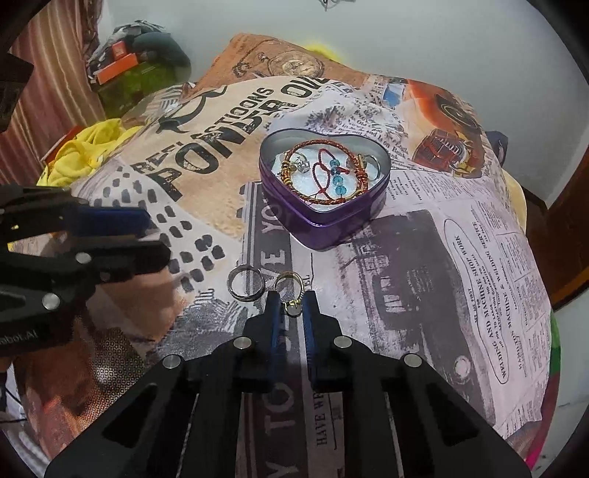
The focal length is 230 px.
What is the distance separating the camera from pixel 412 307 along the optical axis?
113mm

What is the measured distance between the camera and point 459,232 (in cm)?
14.3

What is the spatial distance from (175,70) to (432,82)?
1703mm

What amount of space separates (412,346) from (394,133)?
0.731 feet

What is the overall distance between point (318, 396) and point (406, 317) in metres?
0.064

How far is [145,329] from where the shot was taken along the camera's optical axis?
0.101 meters

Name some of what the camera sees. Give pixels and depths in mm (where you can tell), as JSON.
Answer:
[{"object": "silver ring", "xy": [245, 283]}, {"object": "printed blanket", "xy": [442, 257], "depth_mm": 131}, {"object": "purple heart-shaped tin", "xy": [324, 221], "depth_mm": 127}, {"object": "gold ring", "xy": [291, 285]}]

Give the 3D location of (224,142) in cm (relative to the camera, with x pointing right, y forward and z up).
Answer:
(-5.8, 19.0, 9.3)

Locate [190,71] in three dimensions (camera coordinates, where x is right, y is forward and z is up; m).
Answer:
(-0.695, 1.179, 1.238)

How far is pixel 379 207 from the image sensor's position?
0.161 m

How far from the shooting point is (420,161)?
0.214m

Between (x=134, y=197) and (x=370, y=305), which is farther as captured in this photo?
(x=134, y=197)

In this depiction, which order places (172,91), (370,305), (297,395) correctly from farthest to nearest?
(172,91) → (370,305) → (297,395)

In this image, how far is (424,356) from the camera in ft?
0.307

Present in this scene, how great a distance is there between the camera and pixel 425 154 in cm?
22.2

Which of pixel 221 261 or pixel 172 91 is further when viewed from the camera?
pixel 172 91

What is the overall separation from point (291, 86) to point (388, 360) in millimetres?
320

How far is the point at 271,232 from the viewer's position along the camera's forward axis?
0.506ft
